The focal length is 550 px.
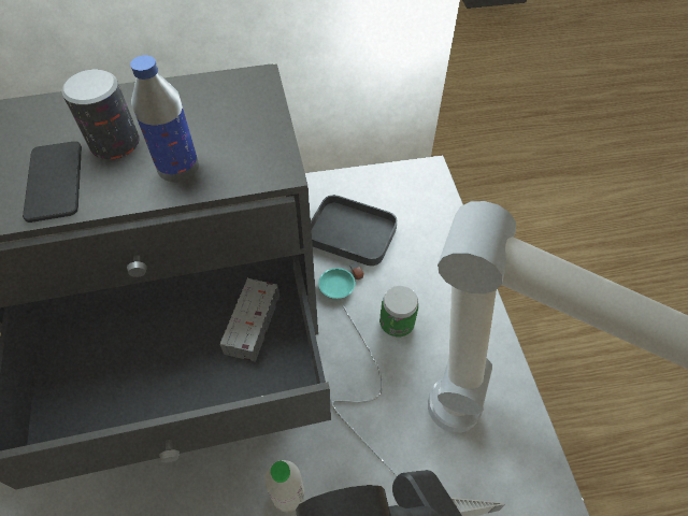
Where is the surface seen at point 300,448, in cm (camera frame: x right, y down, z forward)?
(-8.2, 35.9, 103.6)

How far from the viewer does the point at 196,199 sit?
30.72 inches

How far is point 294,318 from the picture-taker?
100.7 centimetres

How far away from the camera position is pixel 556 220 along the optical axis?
7.809 feet

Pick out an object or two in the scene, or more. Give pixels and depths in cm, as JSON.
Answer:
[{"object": "bottle", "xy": [285, 485], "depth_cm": 86.9}, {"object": "tray", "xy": [353, 229], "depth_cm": 133.7}, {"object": "box", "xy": [251, 319], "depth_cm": 95.8}, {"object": "can", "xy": [101, 113], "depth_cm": 75.5}]

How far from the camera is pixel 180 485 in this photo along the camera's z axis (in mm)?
997

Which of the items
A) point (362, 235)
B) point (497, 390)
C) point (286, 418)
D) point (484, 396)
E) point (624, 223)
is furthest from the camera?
point (624, 223)

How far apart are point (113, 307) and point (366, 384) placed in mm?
507

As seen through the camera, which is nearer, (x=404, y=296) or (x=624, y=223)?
(x=404, y=296)

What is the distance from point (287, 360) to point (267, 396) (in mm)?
174

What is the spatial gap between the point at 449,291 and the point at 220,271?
1.709ft

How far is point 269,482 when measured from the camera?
87.9 centimetres

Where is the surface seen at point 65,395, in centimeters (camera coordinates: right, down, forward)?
(-46.7, 22.9, 92.1)

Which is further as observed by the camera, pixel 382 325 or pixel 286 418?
pixel 382 325

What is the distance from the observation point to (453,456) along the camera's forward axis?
1029 mm

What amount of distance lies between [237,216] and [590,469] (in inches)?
61.27

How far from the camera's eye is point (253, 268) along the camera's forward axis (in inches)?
40.19

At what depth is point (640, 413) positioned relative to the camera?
188.8cm
